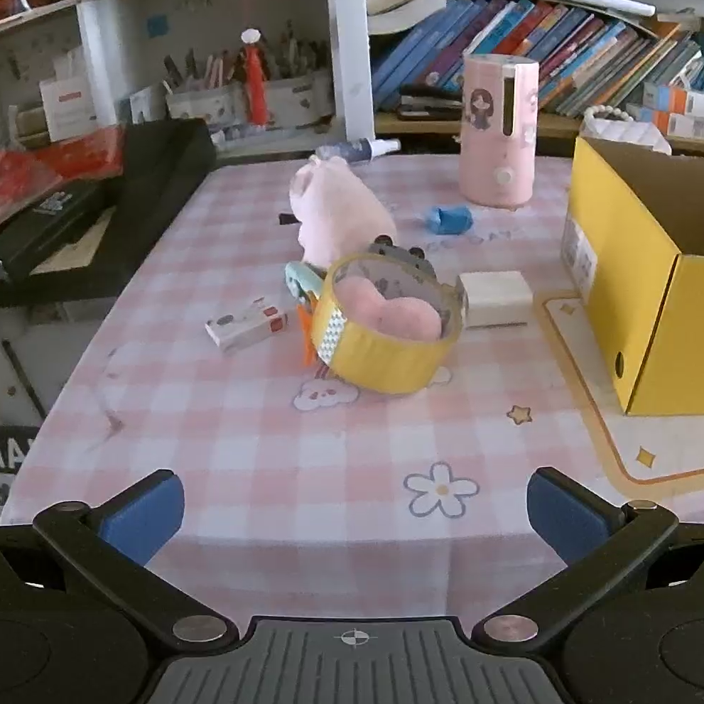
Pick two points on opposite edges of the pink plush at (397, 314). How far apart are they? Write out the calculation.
Real span ≈ 7.0 cm
Opposite edges: (335, 290), (441, 331)
Span in the image = √((441 - 335)² + (331 - 290)²) = 114 px
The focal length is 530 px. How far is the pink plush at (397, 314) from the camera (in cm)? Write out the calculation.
Distance from the camera = focal length · real span / span in the image = 530 · 7.0 / 114 = 32.5 cm
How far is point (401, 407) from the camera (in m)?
0.326
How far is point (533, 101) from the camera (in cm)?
48.9
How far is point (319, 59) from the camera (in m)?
0.812
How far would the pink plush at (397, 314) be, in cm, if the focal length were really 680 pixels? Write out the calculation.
Distance from the camera = focal length · real span / span in the image = 680 · 7.0 / 114 = 41.8 cm
